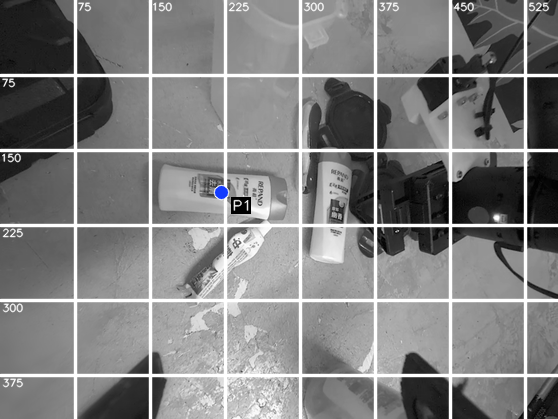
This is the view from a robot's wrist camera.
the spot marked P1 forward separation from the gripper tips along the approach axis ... 15.6 cm
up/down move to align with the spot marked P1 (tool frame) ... up: 0.8 cm
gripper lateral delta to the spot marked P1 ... left: 5.5 cm
